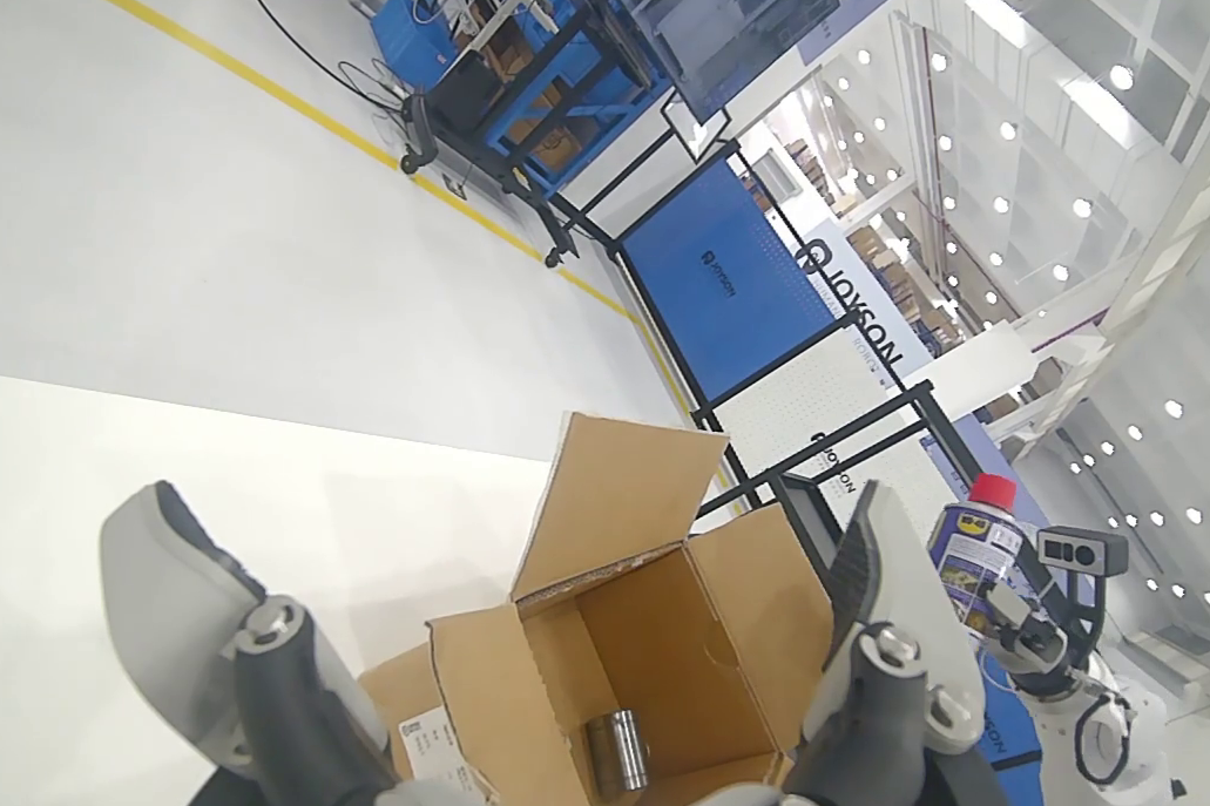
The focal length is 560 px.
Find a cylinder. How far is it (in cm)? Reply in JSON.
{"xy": [619, 757], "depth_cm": 53.7}
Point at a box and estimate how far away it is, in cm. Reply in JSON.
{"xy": [708, 636], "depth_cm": 58.0}
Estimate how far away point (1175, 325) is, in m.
4.66
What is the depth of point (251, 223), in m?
1.53
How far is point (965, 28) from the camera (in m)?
4.32
